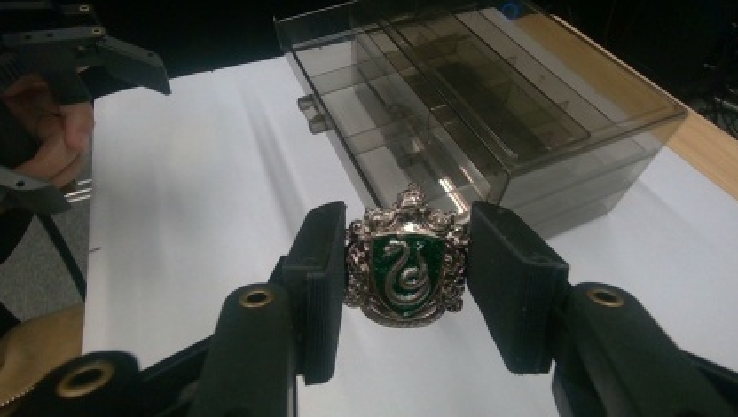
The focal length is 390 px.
In camera coordinates, point <527, 369> has a depth of 7.8 cm.
The depth at point <20, 121> is 25.6 cm.
The camera is separated from point <316, 346> by 7.3 cm.
